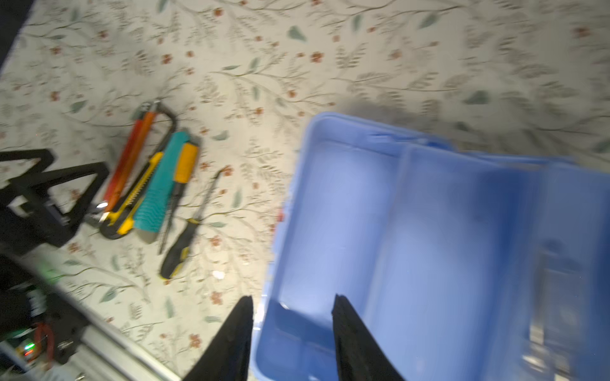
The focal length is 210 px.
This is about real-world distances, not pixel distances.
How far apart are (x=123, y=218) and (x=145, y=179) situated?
0.199 feet

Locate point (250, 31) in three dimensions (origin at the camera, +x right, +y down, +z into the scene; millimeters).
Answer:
(-67, -219, 324)

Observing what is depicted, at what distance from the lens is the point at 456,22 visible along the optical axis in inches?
11.30

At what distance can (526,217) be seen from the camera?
0.160 meters

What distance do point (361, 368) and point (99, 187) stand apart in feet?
1.010

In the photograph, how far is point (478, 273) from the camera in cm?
18.7

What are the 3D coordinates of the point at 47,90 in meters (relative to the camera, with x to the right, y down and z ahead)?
(-0.421, -0.153, 0.363)

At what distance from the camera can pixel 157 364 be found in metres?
0.306

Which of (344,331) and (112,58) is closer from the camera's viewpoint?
(344,331)

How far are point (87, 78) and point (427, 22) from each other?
1.744 feet

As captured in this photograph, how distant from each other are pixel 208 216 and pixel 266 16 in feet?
0.965

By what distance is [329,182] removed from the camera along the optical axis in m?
0.290

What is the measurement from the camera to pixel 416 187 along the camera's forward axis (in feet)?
0.670

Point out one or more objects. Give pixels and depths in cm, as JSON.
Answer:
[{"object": "tray", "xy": [346, 214], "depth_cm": 28.4}]

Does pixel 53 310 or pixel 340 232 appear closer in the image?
pixel 340 232

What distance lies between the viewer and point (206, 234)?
31.1 cm

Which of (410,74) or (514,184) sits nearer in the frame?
(514,184)

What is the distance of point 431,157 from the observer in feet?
0.642
